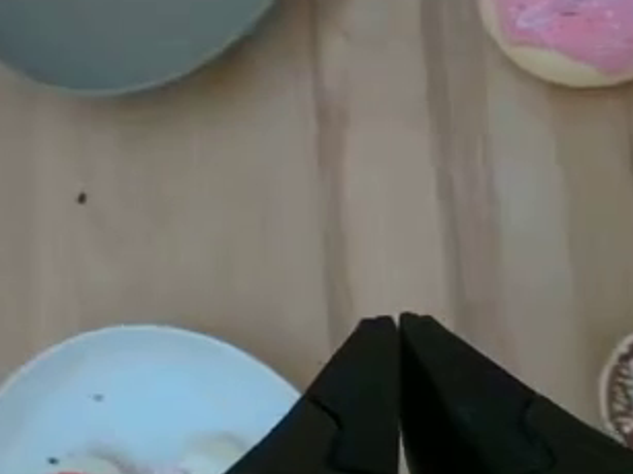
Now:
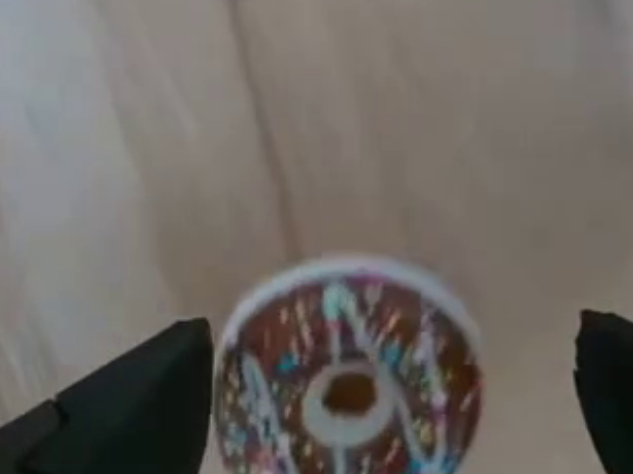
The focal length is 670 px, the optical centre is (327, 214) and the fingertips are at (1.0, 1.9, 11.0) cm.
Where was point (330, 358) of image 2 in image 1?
out of view
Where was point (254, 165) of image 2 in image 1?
out of view
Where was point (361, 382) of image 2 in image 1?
out of view
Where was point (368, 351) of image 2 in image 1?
out of view
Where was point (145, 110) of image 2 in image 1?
[582, 232]
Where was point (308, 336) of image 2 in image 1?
out of view
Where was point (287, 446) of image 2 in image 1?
out of view
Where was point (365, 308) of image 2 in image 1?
out of view
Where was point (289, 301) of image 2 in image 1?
out of view
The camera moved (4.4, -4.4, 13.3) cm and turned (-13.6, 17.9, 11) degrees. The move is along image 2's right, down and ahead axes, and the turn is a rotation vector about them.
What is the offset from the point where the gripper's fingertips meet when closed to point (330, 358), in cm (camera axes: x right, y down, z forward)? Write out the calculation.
Same point in image 1: out of view, so can't triangulate
Estimated depth ≈ 11.2 cm
Right of the camera = (x - centre x) · depth / focal length = (330 - 327) · 11.2 / 670 = 0.1 cm
Down from the camera = (y - centre y) · depth / focal length = (358 - 214) · 11.2 / 670 = 2.4 cm
Offset = (right, down, depth) - fingertips = (0.1, 2.4, 11.2) - (1.0, 1.9, 11.0) = (-0.9, 0.5, 0.2) cm
Between the fingers? yes
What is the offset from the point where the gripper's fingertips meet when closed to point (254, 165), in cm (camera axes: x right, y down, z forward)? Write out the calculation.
Same point in image 1: out of view, so can't triangulate
Estimated depth ≈ 12.8 cm
Right of the camera = (x - centre x) · depth / focal length = (254 - 327) · 12.8 / 670 = -1.4 cm
Down from the camera = (y - centre y) · depth / focal length = (165 - 214) · 12.8 / 670 = -0.9 cm
Offset = (right, down, depth) - fingertips = (-1.4, -0.9, 12.8) - (1.0, 1.9, 11.0) = (-2.4, -2.8, 1.8) cm
Between the fingers? no
